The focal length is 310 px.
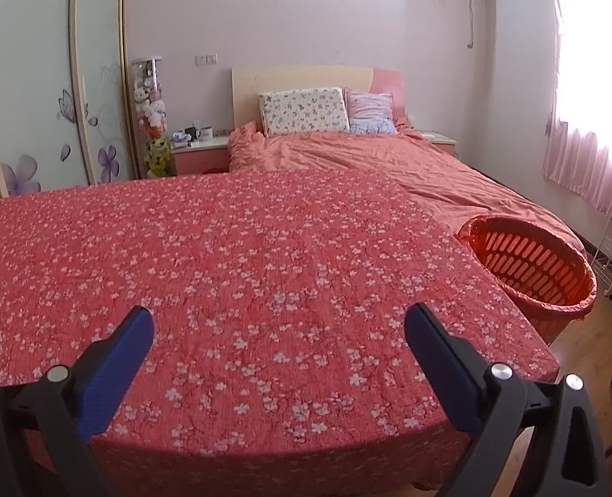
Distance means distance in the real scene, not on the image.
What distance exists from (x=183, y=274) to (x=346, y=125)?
2126 mm

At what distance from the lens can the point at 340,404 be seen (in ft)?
0.709

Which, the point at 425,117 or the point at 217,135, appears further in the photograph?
the point at 425,117

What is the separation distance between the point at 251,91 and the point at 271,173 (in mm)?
1801

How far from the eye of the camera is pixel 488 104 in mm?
2553

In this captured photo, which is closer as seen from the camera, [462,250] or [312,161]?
[462,250]

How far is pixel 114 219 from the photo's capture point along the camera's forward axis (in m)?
0.439

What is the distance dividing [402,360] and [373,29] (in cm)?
273.6

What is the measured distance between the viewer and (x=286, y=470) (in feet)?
0.619

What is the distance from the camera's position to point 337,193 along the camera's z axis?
0.554 meters

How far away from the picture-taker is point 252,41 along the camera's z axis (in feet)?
6.419

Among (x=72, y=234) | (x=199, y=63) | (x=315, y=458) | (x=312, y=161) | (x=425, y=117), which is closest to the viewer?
(x=315, y=458)

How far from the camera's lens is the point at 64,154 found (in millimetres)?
1142

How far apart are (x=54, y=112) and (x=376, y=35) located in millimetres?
2474

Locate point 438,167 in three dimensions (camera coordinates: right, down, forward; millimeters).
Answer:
(774, -453, 1608)

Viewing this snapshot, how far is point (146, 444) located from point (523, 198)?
5.565 feet

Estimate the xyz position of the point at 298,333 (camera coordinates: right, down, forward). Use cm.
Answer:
(-0.6, 8.0, 27.9)

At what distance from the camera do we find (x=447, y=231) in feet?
1.465

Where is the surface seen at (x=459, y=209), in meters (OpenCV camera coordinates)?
(0.623, -0.145, 1.114)

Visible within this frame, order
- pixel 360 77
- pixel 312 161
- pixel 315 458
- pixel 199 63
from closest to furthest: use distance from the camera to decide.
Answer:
pixel 315 458 < pixel 312 161 < pixel 199 63 < pixel 360 77

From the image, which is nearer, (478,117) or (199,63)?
(199,63)

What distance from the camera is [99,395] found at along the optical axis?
6.5 cm

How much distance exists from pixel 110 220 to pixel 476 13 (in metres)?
3.597
